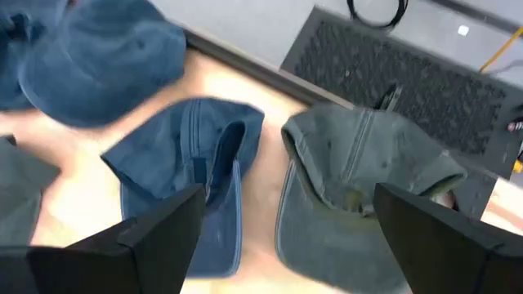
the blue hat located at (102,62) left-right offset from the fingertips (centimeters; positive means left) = 21.3
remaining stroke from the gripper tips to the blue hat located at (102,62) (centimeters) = 25.1
